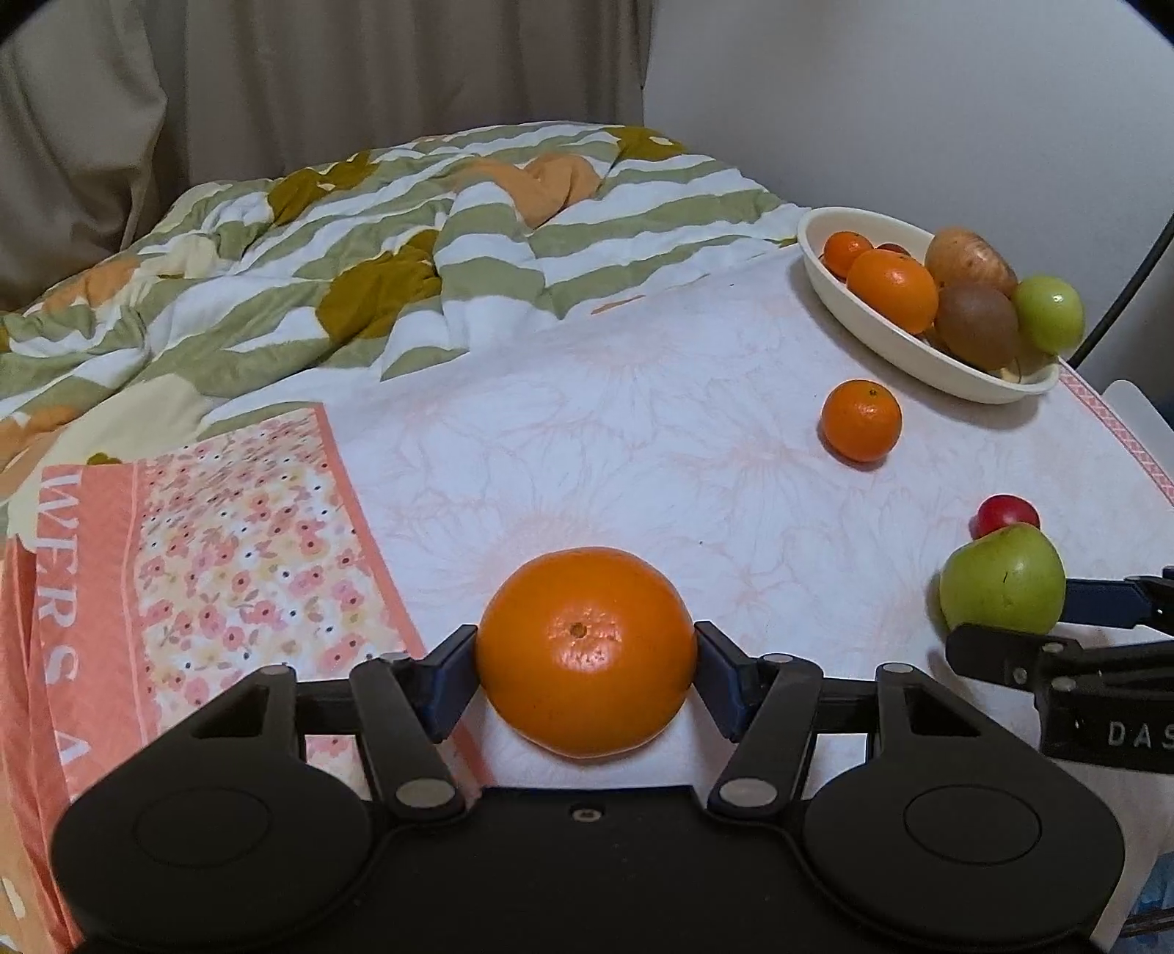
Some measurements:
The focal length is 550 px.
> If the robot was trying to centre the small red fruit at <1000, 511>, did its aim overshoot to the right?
No
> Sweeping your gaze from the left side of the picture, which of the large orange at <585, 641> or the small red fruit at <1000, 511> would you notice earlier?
The large orange
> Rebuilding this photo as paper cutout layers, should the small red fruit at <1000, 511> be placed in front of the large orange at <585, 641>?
No
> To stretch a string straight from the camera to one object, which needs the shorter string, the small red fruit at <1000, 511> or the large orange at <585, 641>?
The large orange
